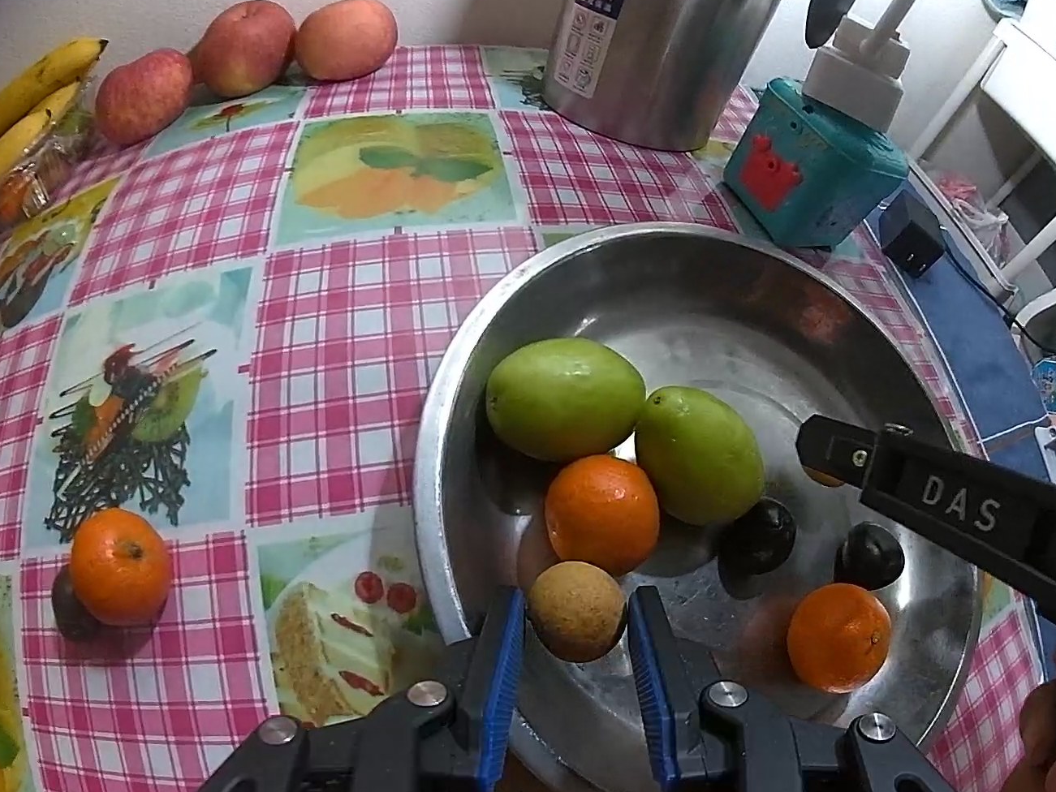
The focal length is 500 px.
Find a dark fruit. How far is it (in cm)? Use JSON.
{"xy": [870, 557], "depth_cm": 16.6}
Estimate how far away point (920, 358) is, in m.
0.254
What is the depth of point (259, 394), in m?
0.154
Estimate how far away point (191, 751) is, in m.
0.105
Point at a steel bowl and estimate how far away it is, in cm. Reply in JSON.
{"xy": [717, 312], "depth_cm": 20.8}
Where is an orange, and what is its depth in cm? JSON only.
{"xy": [600, 506], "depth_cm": 13.5}
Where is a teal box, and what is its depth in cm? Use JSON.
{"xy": [807, 170], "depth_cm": 20.6}
